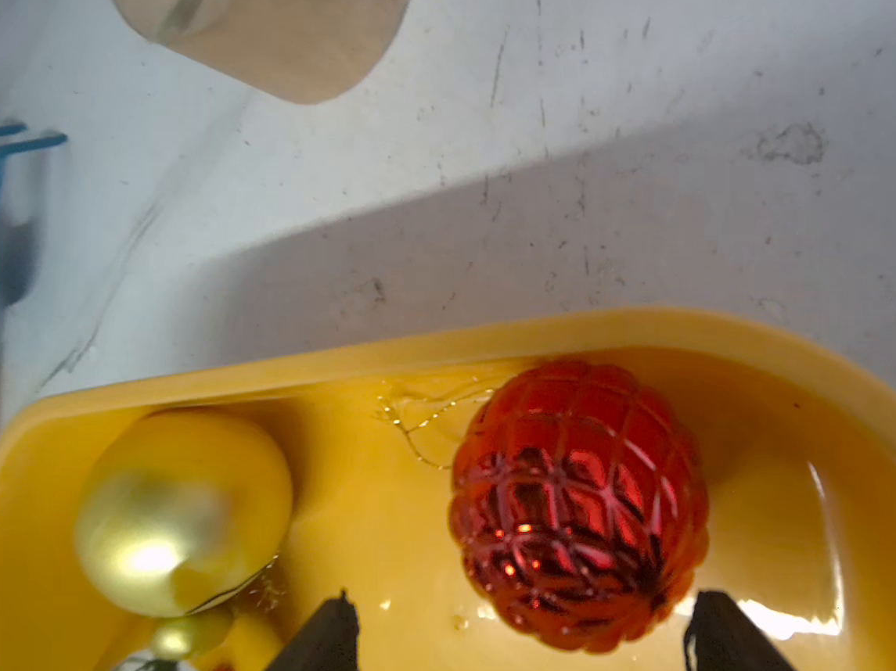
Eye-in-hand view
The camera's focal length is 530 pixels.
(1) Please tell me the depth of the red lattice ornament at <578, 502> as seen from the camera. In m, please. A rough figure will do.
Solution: 0.10
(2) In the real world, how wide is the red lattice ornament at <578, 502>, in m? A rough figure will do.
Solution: 0.05
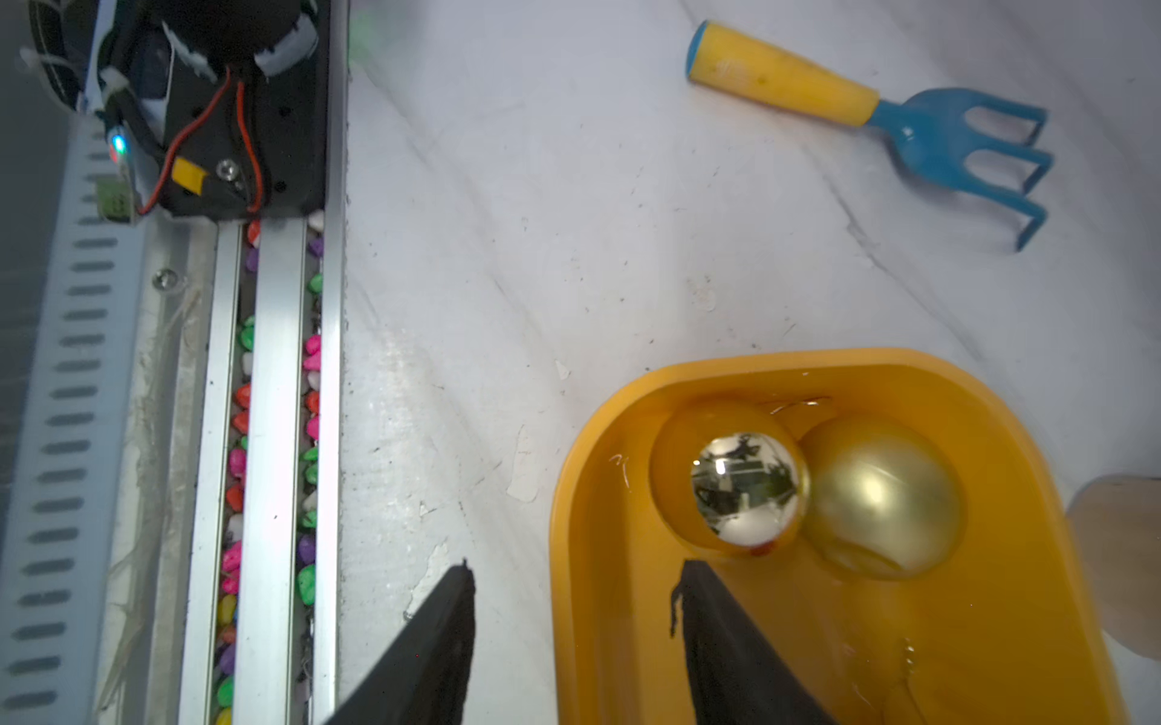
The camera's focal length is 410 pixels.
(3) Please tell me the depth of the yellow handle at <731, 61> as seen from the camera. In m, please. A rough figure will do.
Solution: 0.22
